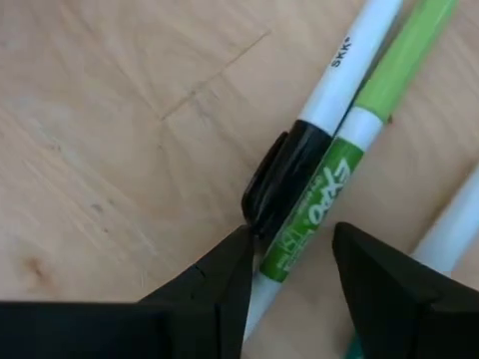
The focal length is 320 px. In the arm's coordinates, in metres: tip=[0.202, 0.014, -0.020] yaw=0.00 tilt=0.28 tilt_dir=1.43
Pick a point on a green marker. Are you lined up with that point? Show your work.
Green marker: at (337, 187)
Going straight down, the gripper lands at: (292, 236)
Error right in the picture ≈ 0.011 m
Error up in the picture ≈ 0.018 m
Picture right, in the arm's axes = (cos(yaw), sin(yaw)) = (cos(0.00), sin(0.00)) = (1.000, 0.000)
Picture up, in the arm's axes = (-sin(yaw), cos(yaw)) = (0.000, 1.000)
Move = error right · picture right + error up · picture up = 0.011 · (1.000, 0.000) + 0.018 · (0.000, 1.000) = (0.011, 0.018) m
New position = tip + move = (0.202, 0.014) + (0.011, 0.018) = (0.213, 0.032) m
Distance to move = √(0.011² + 0.018²) = 0.021 m
Lined up (within 0.02 m)? 0.021 ≥ 0.02, so no
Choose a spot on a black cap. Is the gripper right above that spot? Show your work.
Black cap: at (289, 175)
Going straight down, the gripper lands at: (292, 236)
Error right in the picture ≈ -0.003 m
Error up in the picture ≈ 0.021 m
Picture right, in the arm's axes = (cos(yaw), sin(yaw)) = (cos(0.00), sin(0.00)) = (1.000, 0.000)
Picture up, in the arm's axes = (-sin(yaw), cos(yaw)) = (0.000, 1.000)
Move = error right · picture right + error up · picture up = -0.003 · (1.000, 0.000) + 0.021 · (0.000, 1.000) = (-0.003, 0.021) m
New position = tip + move = (0.202, 0.014) + (-0.003, 0.021) = (0.199, 0.035) m
Distance to move = √((-0.003)² + 0.021²) = 0.021 m
Lined up (within 0.02 m)? 0.021 ≥ 0.02, so no
